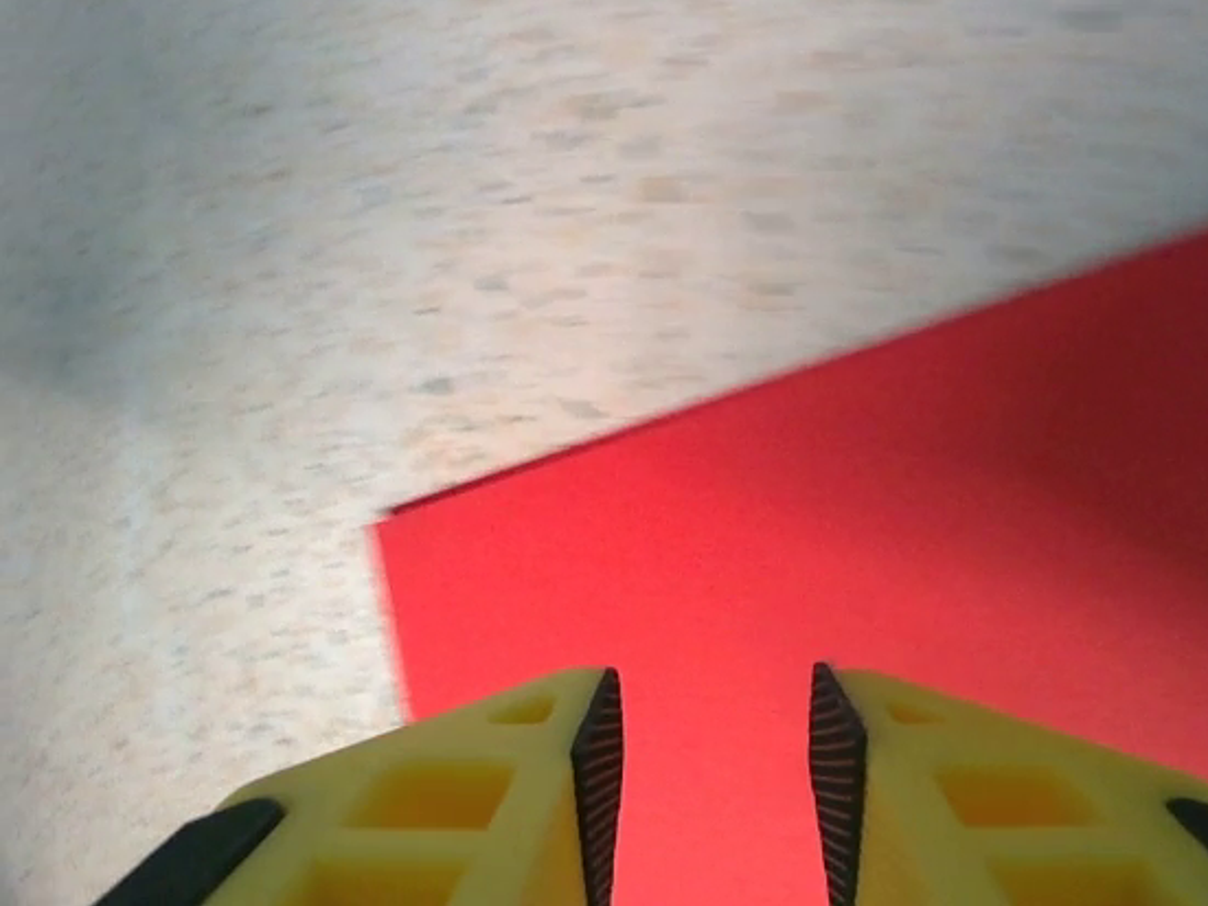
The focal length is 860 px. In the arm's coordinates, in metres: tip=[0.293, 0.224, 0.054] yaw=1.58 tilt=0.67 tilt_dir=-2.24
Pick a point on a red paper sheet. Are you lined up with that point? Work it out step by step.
Red paper sheet: pixel (1092, 505)
Where the gripper would land if lowered vertically: (878, 598)
Offset right in the image ≈ 0.031 m
Offset up in the image ≈ 0.018 m
Image right, in the arm's axes = (cos(yaw), sin(yaw)) = (cos(1.58), sin(1.58)) = (-0.009, 1.000)
Image up, in the arm's axes = (-sin(yaw), cos(yaw)) = (-1.000, -0.009)
Move = offset right × image right + offset up × image up = 0.031 × (-0.009, 1.000) + 0.018 × (-1.000, -0.009) = (-0.018, 0.031) m
Goal = tip + move = (0.293, 0.224) + (-0.018, 0.031) = (0.275, 0.255) m
Length of the move = √((-0.018)² + 0.031²) = 0.036 m
Lined up (within 0.02 m)? 0.036 ≥ 0.02, so no
